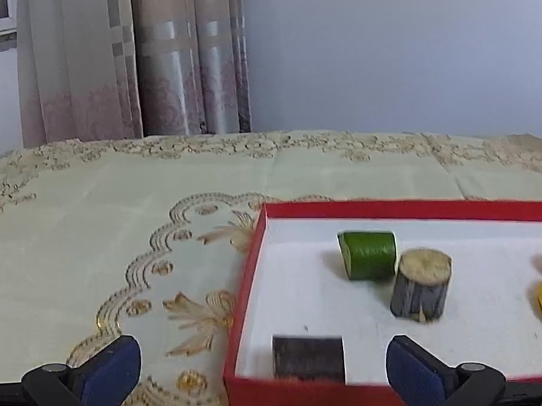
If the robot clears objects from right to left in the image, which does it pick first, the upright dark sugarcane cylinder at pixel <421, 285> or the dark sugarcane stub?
The upright dark sugarcane cylinder.
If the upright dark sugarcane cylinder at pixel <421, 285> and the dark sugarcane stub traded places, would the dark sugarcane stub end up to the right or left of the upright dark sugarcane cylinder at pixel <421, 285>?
Right.
